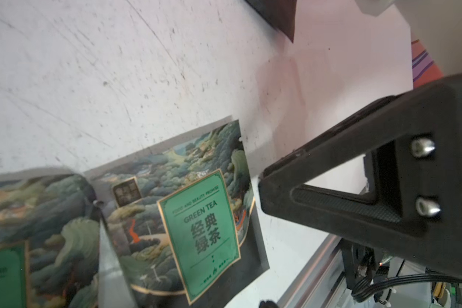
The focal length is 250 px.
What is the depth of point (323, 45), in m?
0.199
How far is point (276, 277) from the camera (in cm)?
17.0
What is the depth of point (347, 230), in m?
0.106
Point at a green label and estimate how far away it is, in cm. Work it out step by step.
Position in the image: (197, 213)
Edge pixels: (189, 185), (217, 277)
Apparent size = √((217 − 189)² + (277 − 185)²) = 96 px
Real size ≈ 4.9 cm
Depth = focal length × real size ÷ apparent size = 250 × 4.9 ÷ 96 = 12.8 cm
